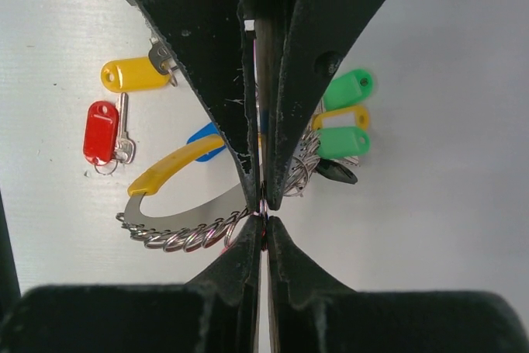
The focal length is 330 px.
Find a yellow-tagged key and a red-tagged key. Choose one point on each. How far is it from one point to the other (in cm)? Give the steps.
Yellow-tagged key: pixel (129, 74), depth ≈ 23.5 cm
Red-tagged key: pixel (99, 142), depth ≈ 24.8 cm
Difference across the image ≈ 5.4 cm
Depth difference = 24.8 - 23.5 = 1.3 cm
Distance = sqrt(difference across the image^2 + depth difference^2) = sqrt(5.4^2 + 1.3^2) = 5.6 cm
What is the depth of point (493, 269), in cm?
29.4
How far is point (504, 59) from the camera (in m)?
0.243
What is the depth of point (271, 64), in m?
0.095
